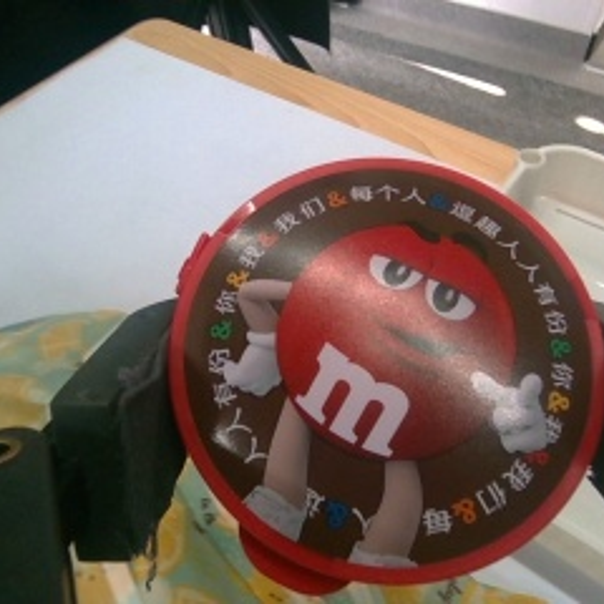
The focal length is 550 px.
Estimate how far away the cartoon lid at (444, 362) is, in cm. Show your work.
True size ≈ 6.2 cm
Edges: (173, 401), (599, 341)
Size in the image = √((599 - 173)² + (401 - 341)²) = 430 px
Depth = focal length · true size / size in the image = 550 · 6.2 / 430 = 7.9 cm
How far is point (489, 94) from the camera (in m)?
1.469
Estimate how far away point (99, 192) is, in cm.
38.2
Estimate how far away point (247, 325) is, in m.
0.081
